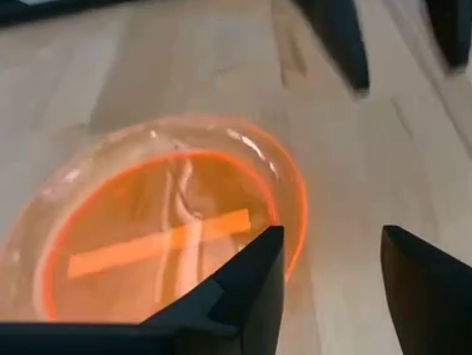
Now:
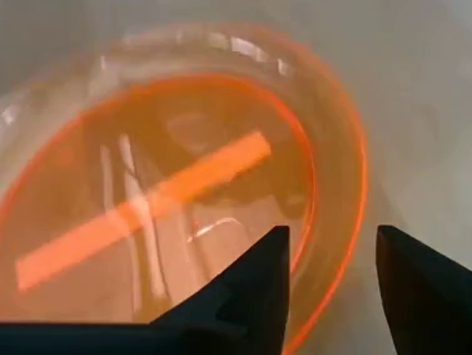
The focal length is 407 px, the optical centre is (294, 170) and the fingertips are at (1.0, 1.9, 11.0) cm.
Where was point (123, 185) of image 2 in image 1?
[150, 223]
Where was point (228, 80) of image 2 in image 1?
[240, 164]
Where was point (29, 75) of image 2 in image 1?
[114, 126]
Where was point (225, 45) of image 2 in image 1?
[240, 140]
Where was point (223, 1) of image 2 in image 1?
[259, 100]
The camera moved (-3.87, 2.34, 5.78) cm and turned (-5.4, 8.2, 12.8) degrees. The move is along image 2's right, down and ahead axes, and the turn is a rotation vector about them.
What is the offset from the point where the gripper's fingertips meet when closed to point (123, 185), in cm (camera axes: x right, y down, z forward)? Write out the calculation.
Match in image 1: (150, 223)
Lens distortion: small
Without the rotation = (150, 223) rotated by (5.4, -8.2, -12.8) degrees = (95, 225)
Parallax in y = 225 - 185 = 40 px
Pixels from centre = 225 - 170 = 55 px
Depth = (focal length × move down - pixels from centre × move ahead) / parallax = (407 × 2.34 - 55 × 5.78) / 40 = (952.38 - 317.9) / 40 = 634.48 / 40 = 15.9 cm
Right of the camera = (x - centre x) × depth / focal length = (123 - 294) × 15.9 / 407 = -6.7 cm
Down from the camera = (y - centre y) × depth / focal length = (185 - 170) × 15.9 / 407 = 0.6 cm
From the fingertips = (right, down, depth) - fingertips = (-6.7, 0.6, 15.9) - (1.0, 1.9, 11.0) = (-7.7, -1.3, 4.9) cm
Would the fingertips close on that exact spot? no
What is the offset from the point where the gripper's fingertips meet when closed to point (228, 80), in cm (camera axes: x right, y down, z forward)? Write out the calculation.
Match in image 1: (240, 164)
Lens distortion: small
Without the rotation = (240, 164) rotated by (5.4, -8.2, -12.8) degrees = (175, 144)
Parallax in y = 144 - 80 = 64 px
Pixels from centre = 144 - 170 = -26 px
Depth = (focal length × move down - pixels from centre × move ahead) / parallax = (407 × 2.34 - (-26) × 5.78) / 64 = (952.38 - (-150.28)) / 64 = 1102.66 / 64 = 17.2 cm
Right of the camera = (x - centre x) × depth / focal length = (228 - 294) × 17.2 / 407 = -2.8 cm
Down from the camera = (y - centre y) × depth / focal length = (80 - 170) × 17.2 / 407 = -3.8 cm
From the fingertips = (right, down, depth) - fingertips = (-2.8, -3.8, 17.2) - (1.0, 1.9, 11.0) = (-3.8, -5.7, 6.2) cm
Would the fingertips close on that exact spot? no
